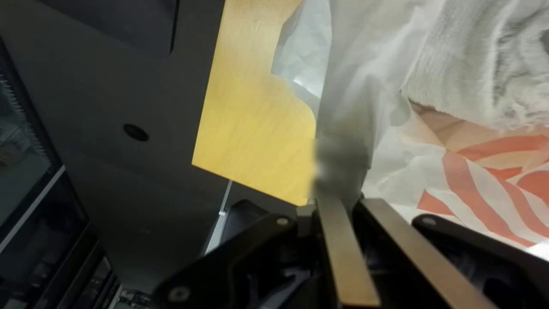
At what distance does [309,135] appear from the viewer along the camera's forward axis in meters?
0.544

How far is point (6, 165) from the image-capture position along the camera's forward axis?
9.795 feet

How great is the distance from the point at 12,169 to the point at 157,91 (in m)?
2.116

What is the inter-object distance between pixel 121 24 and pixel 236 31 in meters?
0.165

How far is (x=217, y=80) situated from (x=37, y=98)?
2.707 m

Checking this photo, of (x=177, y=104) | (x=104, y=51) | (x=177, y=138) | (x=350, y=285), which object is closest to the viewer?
(x=350, y=285)

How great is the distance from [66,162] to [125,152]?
98.6 centimetres

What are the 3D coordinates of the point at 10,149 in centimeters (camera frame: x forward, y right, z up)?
(296.2, -249.6, 6.3)

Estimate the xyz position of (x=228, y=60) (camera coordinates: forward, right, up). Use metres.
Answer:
(0.457, -0.069, 0.140)

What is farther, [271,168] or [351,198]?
[271,168]

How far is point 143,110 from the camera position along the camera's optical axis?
7.464ft

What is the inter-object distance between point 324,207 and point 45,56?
2.568 m

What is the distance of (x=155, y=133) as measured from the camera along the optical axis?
8.125 feet

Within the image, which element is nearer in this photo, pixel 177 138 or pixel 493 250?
pixel 493 250

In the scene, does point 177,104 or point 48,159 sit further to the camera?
point 48,159

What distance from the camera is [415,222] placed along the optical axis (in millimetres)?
124

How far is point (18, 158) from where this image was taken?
308.1 centimetres

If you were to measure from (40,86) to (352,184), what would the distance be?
2.894 metres

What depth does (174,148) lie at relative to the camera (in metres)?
2.577

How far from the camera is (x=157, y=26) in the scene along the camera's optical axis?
0.421 meters

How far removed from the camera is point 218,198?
10.122 feet

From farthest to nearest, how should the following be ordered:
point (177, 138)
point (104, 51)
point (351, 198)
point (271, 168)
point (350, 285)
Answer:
1. point (177, 138)
2. point (104, 51)
3. point (271, 168)
4. point (351, 198)
5. point (350, 285)

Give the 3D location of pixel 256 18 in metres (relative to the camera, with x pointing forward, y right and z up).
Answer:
(0.392, -0.025, 0.172)
